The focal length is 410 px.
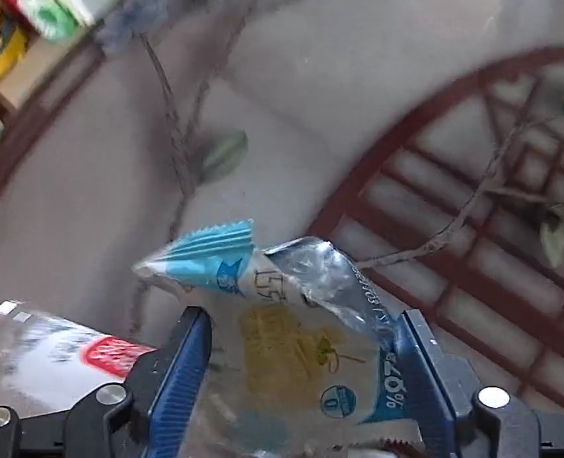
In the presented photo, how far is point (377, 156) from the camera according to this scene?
0.173 meters

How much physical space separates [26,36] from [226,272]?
205.3 centimetres

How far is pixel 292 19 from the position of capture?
209 millimetres

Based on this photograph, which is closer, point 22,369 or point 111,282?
point 22,369

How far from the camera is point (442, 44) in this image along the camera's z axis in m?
0.185

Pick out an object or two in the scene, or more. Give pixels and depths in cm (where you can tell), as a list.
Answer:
- crinkled snack wrapper [297,327]: 11.0 cm
- tabletop [429,30]: 18.9 cm
- clear plastic bottle [57,365]

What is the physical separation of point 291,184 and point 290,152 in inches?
0.63

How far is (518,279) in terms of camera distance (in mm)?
144

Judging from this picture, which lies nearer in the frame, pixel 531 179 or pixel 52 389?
pixel 52 389

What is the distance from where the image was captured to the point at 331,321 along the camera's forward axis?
0.107m

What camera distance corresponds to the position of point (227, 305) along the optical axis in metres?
0.115

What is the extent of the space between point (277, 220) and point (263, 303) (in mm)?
67

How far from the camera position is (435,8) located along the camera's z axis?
193 millimetres

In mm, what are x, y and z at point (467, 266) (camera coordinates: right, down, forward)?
(74, 16, 151)

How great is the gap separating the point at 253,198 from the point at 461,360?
11.7 cm

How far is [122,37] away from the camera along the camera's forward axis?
0.775 feet

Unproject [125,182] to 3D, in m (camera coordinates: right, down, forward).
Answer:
(-0.080, -0.023, 0.197)

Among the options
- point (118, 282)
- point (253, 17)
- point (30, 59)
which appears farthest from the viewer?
point (30, 59)
